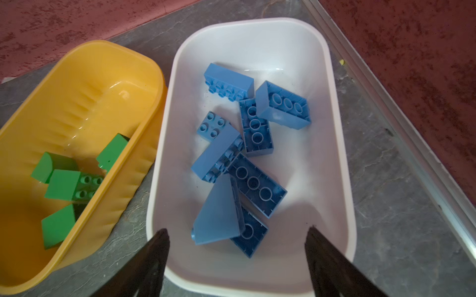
Which side edge of the image is the green brick at column 111, row 152 not nearer to than the blue brick at column 283, row 107, right or left?
=> right
Suppose an object were set at the exact midpoint of the green brick at column 111, row 152 and the blue brick at column 283, row 107. Would it show up left of the green brick at column 111, row 152 in the image?
=> no
If you stood where the camera is, facing the same way, which way, right or left, would you turn your head to look straight at the yellow tub at column 100, row 96?
=> left
In a per-half count of items, which half's total, right or left, does the yellow tub at column 100, row 96 add to?
=> left
